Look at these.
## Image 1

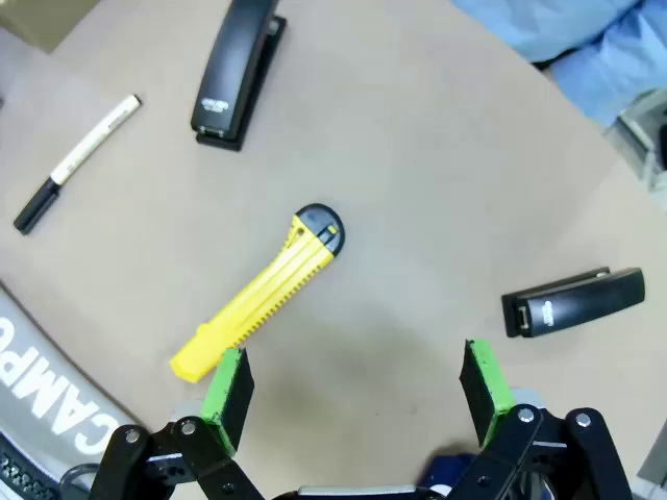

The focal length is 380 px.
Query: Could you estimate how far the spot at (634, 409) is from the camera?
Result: It's about 26.6 cm away.
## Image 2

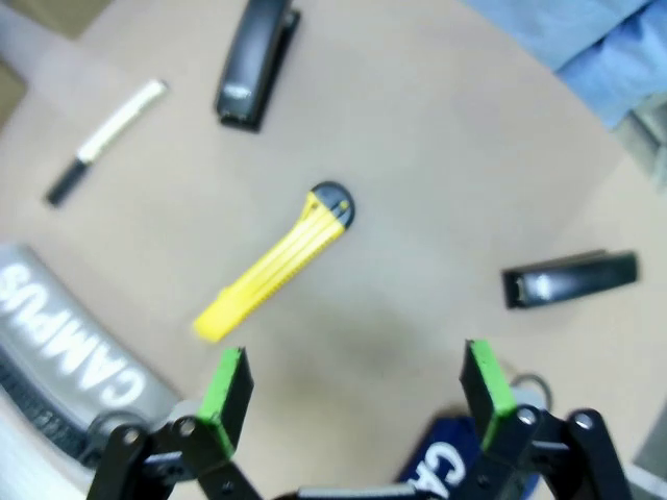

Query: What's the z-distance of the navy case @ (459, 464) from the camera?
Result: 23.5 cm or so.
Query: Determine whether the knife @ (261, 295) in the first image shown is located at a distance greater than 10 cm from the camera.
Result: Yes
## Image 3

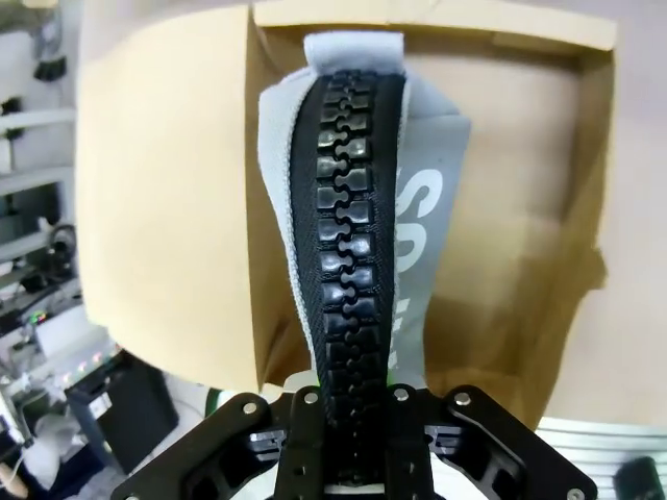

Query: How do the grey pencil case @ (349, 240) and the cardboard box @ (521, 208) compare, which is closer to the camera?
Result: That's the grey pencil case.
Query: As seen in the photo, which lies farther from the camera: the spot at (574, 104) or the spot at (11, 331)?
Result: The spot at (11, 331) is further.
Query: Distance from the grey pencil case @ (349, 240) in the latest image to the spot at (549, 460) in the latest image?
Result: My estimate is 7.8 cm.
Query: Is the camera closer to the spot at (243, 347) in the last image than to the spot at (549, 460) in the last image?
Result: No
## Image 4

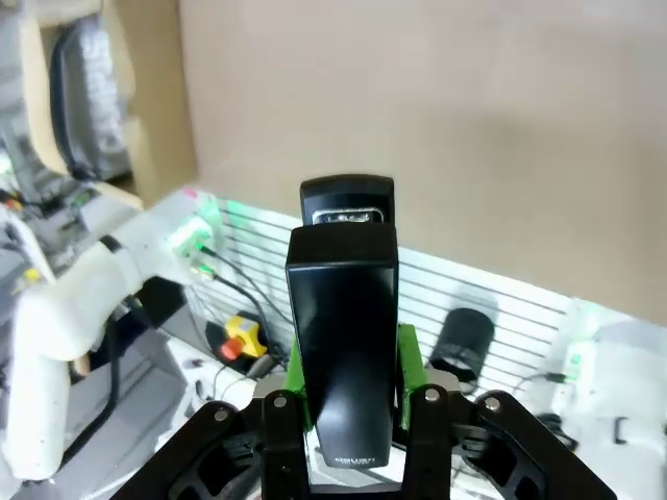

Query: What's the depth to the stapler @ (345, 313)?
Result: Estimated at 9.9 cm.
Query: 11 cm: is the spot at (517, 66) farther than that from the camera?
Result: Yes
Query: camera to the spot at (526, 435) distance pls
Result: It's roughly 8.2 cm from the lens.
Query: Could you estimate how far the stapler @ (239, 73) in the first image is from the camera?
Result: Maybe 21.2 cm.
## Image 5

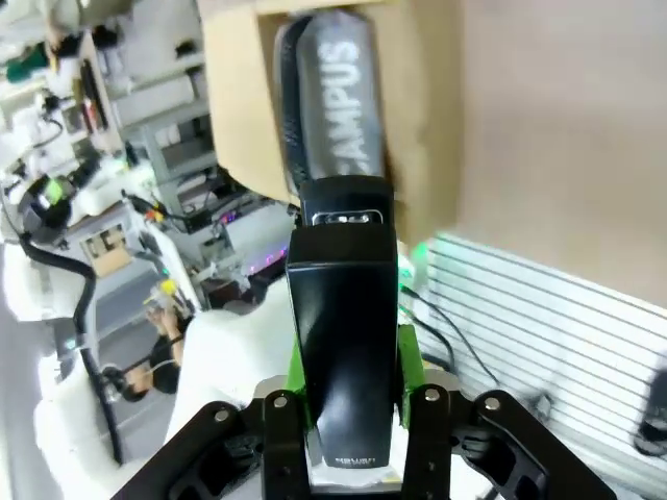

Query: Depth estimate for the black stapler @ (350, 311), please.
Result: That's 9.9 cm.
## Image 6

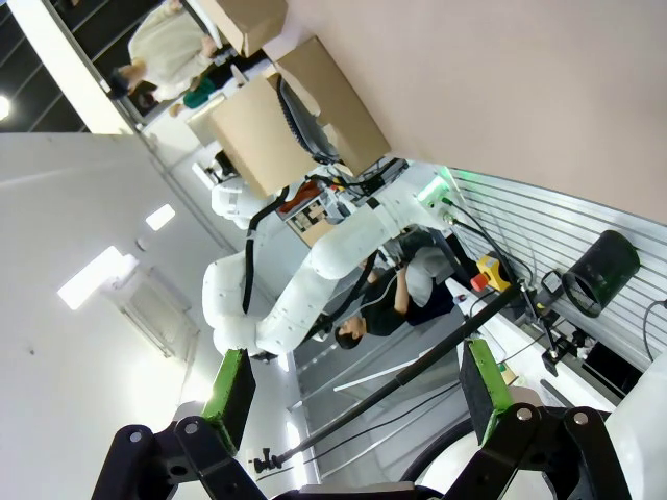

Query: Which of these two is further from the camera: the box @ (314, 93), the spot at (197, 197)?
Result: The spot at (197, 197) sits farther back.
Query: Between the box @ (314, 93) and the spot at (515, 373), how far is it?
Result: About 98.8 cm.
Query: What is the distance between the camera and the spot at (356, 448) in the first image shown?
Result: Maybe 23.9 cm.
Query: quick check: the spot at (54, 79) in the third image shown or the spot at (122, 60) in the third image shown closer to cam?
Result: Going with the spot at (122, 60) in the third image shown.
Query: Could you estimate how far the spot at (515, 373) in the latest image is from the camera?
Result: Estimated at 105.0 cm.
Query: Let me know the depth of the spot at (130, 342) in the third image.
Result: Roughly 27.7 cm.
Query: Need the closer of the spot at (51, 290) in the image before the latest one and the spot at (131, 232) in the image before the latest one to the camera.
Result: I'd say the spot at (51, 290) in the image before the latest one.
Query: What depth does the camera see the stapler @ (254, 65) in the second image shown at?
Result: It's 23.3 cm away.
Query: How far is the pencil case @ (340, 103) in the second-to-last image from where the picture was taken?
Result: Its depth is about 37.1 cm.
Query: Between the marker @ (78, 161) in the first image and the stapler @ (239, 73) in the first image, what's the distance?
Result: Approximately 14.0 cm.
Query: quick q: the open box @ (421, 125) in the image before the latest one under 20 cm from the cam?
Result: No
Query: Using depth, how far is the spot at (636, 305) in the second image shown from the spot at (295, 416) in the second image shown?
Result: 34.0 cm or so.
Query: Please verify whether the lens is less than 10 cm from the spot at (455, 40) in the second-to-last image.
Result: No
